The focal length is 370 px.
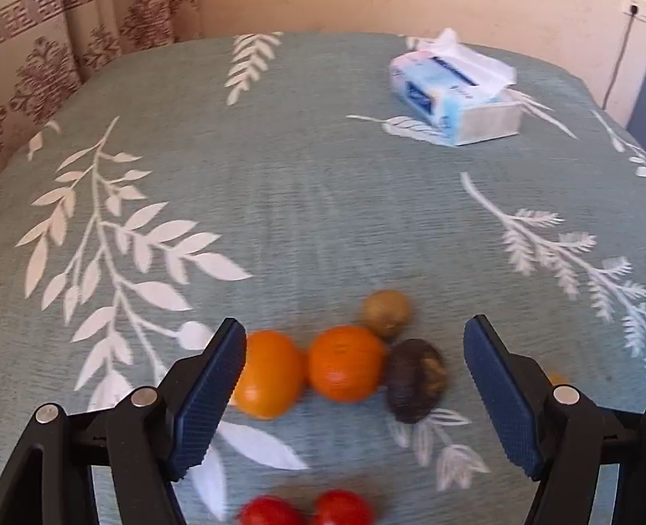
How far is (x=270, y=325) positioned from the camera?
0.21 metres

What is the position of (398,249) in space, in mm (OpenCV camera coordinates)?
(51, -9, 244)

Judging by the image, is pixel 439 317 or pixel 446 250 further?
pixel 446 250

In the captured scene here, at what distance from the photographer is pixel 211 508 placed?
14.4 cm

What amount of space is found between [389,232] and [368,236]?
15 millimetres

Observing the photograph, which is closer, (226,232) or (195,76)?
(226,232)

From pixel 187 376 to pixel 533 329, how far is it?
0.20 metres

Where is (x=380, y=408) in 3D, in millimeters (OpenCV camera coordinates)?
(29, 76, 179)

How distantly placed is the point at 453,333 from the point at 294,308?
9.5 cm

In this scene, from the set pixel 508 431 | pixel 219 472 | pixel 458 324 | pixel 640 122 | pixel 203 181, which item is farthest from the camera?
pixel 640 122

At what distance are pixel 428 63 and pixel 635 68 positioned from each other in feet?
4.49

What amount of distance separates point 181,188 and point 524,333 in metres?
0.27

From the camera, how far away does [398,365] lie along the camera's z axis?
0.16m

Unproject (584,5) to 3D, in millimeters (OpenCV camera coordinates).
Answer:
(868, -849, 769)

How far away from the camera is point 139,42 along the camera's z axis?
0.59 m

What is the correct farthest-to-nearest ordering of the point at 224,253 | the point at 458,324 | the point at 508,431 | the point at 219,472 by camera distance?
the point at 224,253 > the point at 458,324 > the point at 219,472 > the point at 508,431

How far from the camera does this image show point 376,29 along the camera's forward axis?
3.024 ft

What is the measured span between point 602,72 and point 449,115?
126.7cm

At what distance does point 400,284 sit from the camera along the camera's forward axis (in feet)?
0.74

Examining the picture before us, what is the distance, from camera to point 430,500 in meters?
0.15

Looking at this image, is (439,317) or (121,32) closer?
(439,317)

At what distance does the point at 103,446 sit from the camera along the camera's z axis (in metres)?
0.07

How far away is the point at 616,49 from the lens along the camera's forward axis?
86.5 centimetres
